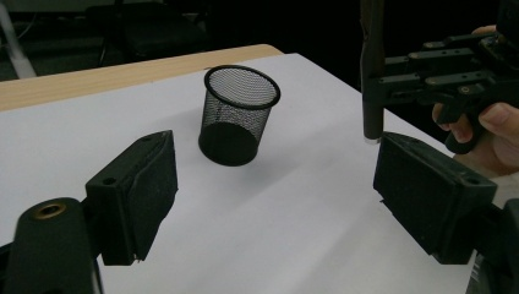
How much jaw opening does the cup require? Give it in inches. No need to be exact.

3 inches

distance camera the cup
Give it in inches. No need to be exact.

11 inches

What is the longest measurement of the cup? Give it in inches. No need to be exact.

5 inches

